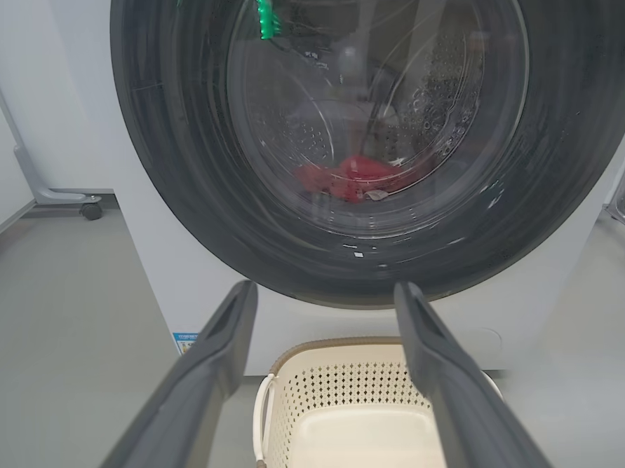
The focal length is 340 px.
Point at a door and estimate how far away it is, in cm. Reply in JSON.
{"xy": [177, 164], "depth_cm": 33.9}
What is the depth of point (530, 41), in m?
0.305
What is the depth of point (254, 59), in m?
0.330
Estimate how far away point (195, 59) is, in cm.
30.1
